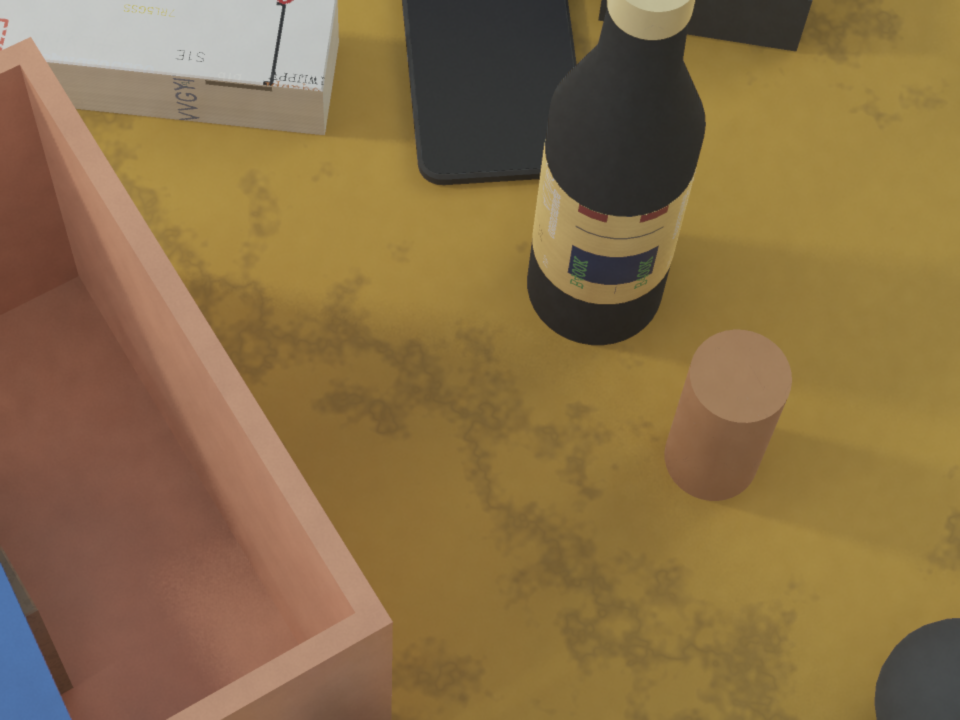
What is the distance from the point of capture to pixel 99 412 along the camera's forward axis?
90.2 centimetres

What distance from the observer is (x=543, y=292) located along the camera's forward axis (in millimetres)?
910

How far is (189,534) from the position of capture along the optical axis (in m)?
0.880

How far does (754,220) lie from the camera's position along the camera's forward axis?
0.958 meters

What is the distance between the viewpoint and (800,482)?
35.61 inches

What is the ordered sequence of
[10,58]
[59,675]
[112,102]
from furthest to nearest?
[112,102] → [59,675] → [10,58]

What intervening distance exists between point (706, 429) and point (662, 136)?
123 millimetres

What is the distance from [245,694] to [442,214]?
0.326 meters

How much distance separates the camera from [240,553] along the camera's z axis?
87.8 centimetres

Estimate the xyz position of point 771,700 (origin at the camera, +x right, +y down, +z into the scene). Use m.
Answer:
(0.118, 0.137, 0.864)

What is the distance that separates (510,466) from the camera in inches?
35.52

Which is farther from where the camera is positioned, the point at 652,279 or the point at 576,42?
the point at 576,42

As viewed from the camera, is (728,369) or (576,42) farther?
(576,42)

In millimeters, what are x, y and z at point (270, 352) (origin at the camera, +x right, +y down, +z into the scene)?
(-90, -3, 920)

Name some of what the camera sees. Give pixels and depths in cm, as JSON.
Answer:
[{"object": "bottle", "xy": [616, 176], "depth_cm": 80.0}]

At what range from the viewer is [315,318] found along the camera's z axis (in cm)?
92.8

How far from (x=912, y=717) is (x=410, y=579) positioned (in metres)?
0.209
